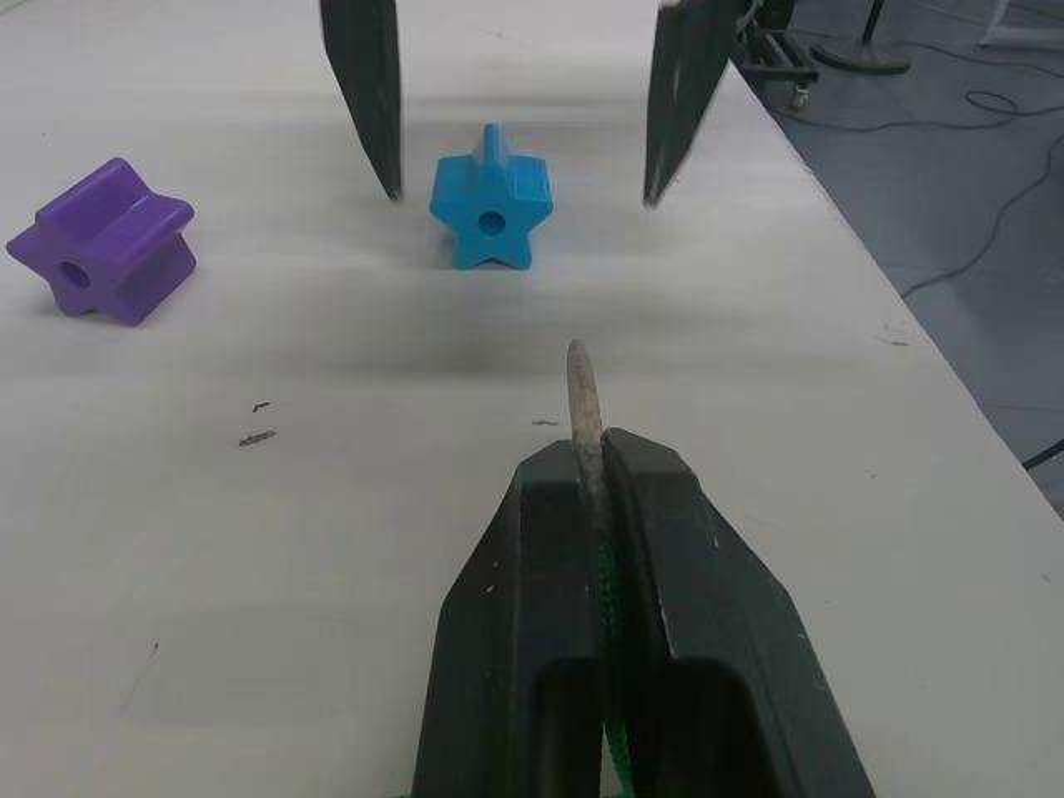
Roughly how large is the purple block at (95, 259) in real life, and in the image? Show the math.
True size ≈ 3.7 cm
Endpoints: (56, 298), (163, 196)
Size in the image = sqrt((163 - 56)^2 + (298 - 196)^2) = 148 px
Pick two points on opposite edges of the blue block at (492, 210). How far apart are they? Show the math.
True size ≈ 4.0 cm
Endpoints: (492, 123), (492, 260)
Size in the image = 260 - 123 = 137 px
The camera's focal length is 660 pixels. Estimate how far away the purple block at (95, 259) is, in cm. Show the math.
Distance from the camera = focal length * true size / size in the image = 660 * 3.7 / 148 = 16.5 cm
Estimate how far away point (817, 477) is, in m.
0.14
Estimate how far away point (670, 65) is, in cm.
16.3
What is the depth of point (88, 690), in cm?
10.2
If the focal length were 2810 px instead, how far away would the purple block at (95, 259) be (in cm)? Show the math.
Distance from the camera = focal length * true size / size in the image = 2810 * 3.7 / 148 = 70.2 cm
